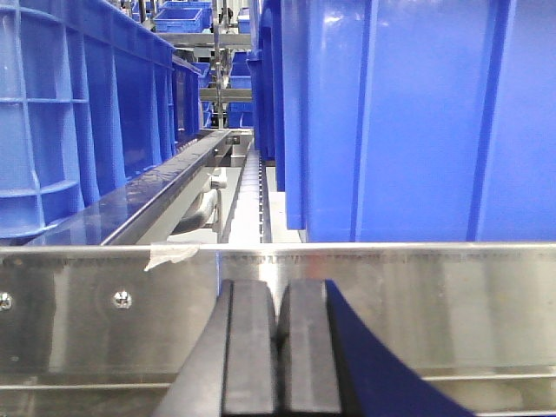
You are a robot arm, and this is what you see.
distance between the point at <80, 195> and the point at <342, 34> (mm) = 203
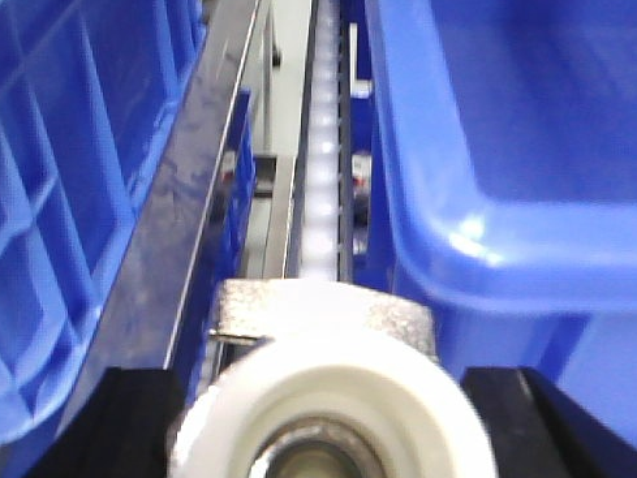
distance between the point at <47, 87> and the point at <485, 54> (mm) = 391
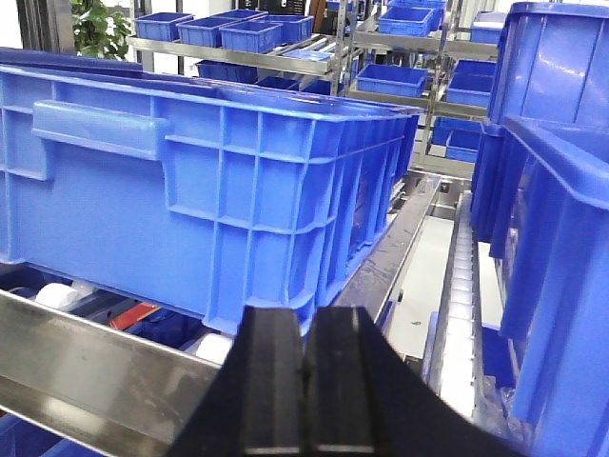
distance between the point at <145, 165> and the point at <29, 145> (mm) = 100
